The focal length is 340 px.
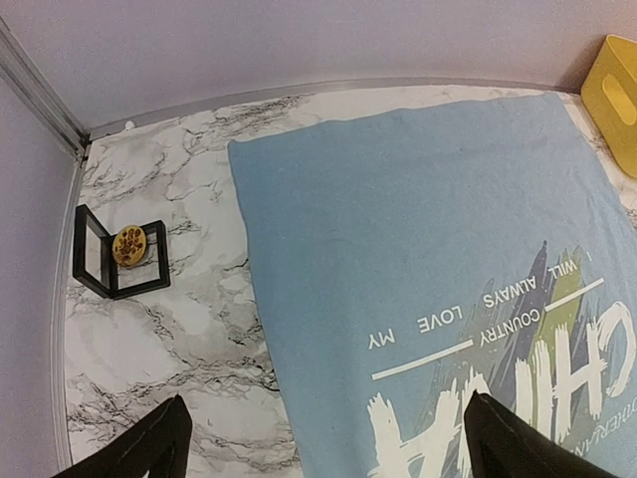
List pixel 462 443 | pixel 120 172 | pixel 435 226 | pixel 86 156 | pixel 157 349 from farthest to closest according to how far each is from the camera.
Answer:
pixel 86 156 > pixel 120 172 > pixel 435 226 > pixel 157 349 > pixel 462 443

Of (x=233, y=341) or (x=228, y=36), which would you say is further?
(x=228, y=36)

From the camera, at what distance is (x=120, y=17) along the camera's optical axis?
0.262 meters

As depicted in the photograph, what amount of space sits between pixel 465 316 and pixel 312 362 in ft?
0.472

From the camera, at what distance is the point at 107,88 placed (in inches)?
13.64

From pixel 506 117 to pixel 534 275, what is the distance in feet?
0.701

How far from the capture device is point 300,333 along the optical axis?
0.926 ft

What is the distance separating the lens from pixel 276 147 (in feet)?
1.157

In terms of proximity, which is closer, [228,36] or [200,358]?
[200,358]

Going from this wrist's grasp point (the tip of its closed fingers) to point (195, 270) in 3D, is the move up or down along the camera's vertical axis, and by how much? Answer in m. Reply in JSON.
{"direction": "up", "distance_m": 0.029}

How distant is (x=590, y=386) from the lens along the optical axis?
0.250m

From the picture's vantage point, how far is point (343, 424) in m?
0.253

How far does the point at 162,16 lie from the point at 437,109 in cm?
33.9

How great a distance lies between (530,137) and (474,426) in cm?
40.2

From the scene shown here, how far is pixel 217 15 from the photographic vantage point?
0.294 meters

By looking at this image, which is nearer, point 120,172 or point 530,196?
point 530,196

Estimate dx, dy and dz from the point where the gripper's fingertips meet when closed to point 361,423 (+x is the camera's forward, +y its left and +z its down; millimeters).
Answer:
(160, -30, 95)

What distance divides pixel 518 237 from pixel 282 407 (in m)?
0.284

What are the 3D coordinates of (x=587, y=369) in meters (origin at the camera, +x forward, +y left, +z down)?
(0.257, -0.271, 0.128)

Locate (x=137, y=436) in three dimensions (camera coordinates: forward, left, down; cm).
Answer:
(6.6, 4.7, 4.8)

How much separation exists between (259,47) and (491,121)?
0.981ft

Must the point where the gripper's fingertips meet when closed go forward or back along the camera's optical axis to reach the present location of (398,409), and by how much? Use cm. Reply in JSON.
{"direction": "forward", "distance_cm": 16.4}

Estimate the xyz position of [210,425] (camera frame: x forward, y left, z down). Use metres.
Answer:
(0.254, 0.100, 0.158)

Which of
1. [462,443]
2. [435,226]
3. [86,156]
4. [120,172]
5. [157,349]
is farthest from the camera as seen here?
[86,156]

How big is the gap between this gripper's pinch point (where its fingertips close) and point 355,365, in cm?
18.7

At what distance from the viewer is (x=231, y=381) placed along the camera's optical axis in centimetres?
26.9

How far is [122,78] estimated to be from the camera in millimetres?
340
